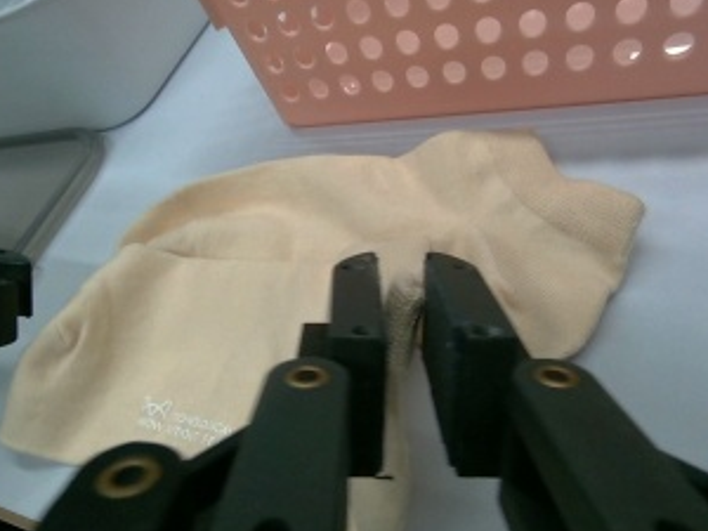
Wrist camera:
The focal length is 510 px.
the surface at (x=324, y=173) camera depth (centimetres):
20.2
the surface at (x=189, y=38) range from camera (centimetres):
34.7
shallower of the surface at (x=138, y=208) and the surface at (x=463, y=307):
surface at (x=463, y=307)
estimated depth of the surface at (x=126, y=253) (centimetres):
19.6
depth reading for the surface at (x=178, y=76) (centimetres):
33.1
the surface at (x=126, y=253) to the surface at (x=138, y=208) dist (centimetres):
6.6
